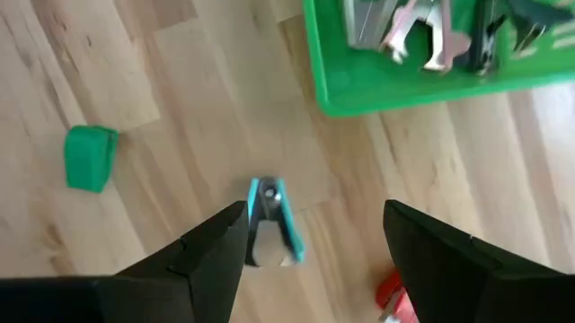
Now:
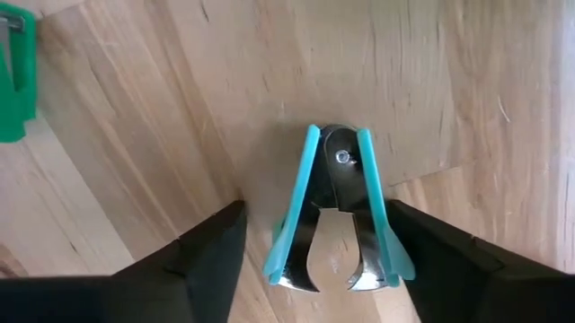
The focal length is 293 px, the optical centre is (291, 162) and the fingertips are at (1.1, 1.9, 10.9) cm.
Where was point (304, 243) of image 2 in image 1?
[251, 240]
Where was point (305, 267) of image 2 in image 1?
[251, 252]
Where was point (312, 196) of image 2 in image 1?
[255, 214]
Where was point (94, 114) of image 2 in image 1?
[140, 178]
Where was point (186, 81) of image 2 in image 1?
[189, 159]
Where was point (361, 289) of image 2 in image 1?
[284, 265]
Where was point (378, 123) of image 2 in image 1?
[288, 176]
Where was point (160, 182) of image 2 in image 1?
[171, 213]
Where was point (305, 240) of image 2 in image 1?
[251, 238]
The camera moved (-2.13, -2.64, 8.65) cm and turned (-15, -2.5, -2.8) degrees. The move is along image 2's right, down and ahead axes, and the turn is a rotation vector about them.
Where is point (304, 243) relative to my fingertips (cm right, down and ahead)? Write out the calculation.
In image 1: (251, 240)
Lens distortion: small
With the camera's turn undone = (251, 240) rotated by (15, 2.5, 2.8) degrees = (263, 160)
Parallax in y = 160 - 243 = -83 px
Pixels from centre = 160 - 162 = -2 px
Depth = (focal length * move down - pixels from centre * move ahead) / parallax = (293 * (-2.64) - (-2) * 8.65) / (-83) = (-773.52 - (-17.3)) / (-83) = -756.22 / (-83) = 9.1 cm
Right of the camera = (x - centre x) * depth / focal length = (304 - 291) * 9.1 / 293 = 0.4 cm
Down from the camera = (y - centre y) * depth / focal length = (243 - 162) * 9.1 / 293 = 2.5 cm
From the fingertips = (right, down, depth) - fingertips = (0.4, 2.5, 9.1) - (1.1, 1.9, 10.9) = (-0.7, 0.6, -1.8) cm
If I closed now, would that point be between the fingertips? yes
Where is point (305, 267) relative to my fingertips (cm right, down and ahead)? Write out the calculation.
In image 1: (251, 252)
Lens distortion: small
With the camera's turn undone = (251, 252) rotated by (15, 2.5, 2.8) degrees = (263, 171)
Parallax in y = 171 - 267 = -96 px
Pixels from centre = 171 - 162 = 9 px
Depth = (focal length * move down - pixels from centre * move ahead) / parallax = (293 * (-2.64) - 9 * 8.65) / (-96) = (-773.52 - 77.85) / (-96) = -851.37 / (-96) = 8.9 cm
Right of the camera = (x - centre x) * depth / focal length = (305 - 291) * 8.9 / 293 = 0.4 cm
Down from the camera = (y - centre y) * depth / focal length = (267 - 162) * 8.9 / 293 = 3.2 cm
From the fingertips = (right, down, depth) - fingertips = (0.4, 3.2, 8.9) - (1.1, 1.9, 10.9) = (-0.7, 1.3, -2.0) cm
If I closed now, would that point be between the fingertips? yes
